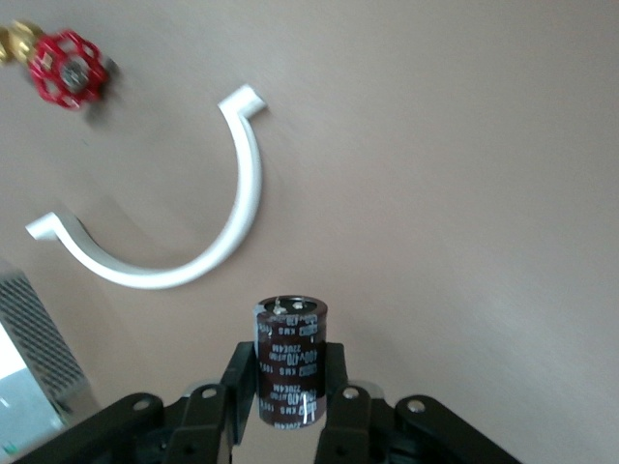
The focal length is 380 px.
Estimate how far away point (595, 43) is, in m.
0.250
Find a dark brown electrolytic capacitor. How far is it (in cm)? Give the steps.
Location: (290, 358)
Opposite edges: (291, 296), (291, 428)
Size in pixels = 428 − 296 = 132 px
Real size ≈ 5.3 cm
Depth = focal length × real size ÷ size in pixels = 380 × 5.3 ÷ 132 = 15.3 cm
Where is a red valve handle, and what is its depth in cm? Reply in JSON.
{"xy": [69, 71], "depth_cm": 25.0}
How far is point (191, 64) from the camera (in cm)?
27.7
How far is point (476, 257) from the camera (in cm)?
27.1
